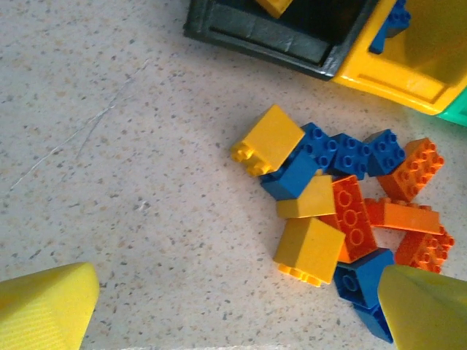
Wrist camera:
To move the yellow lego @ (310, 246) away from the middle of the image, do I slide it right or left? right
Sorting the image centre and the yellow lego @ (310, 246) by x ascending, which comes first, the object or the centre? the centre
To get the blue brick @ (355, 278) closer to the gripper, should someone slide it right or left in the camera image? left
